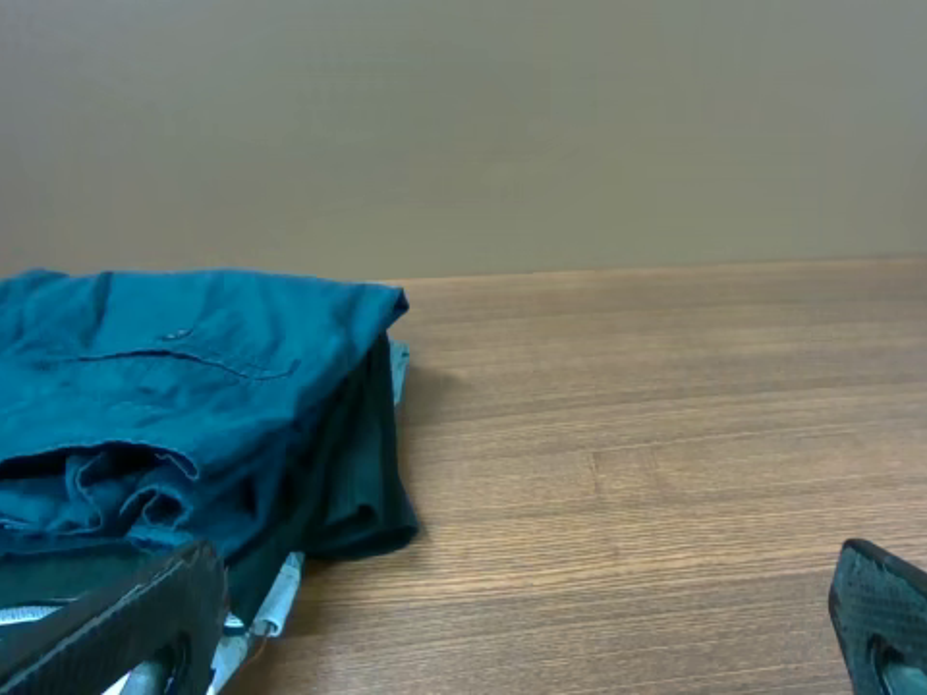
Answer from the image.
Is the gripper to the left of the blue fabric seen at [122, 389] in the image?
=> no
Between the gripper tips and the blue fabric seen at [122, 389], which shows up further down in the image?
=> the gripper tips
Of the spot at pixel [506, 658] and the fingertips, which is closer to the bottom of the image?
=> the spot at pixel [506, 658]
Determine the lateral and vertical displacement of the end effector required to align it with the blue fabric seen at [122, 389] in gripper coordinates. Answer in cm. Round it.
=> left: 19, down: 7
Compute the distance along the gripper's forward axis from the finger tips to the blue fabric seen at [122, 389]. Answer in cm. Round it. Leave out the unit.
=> 18
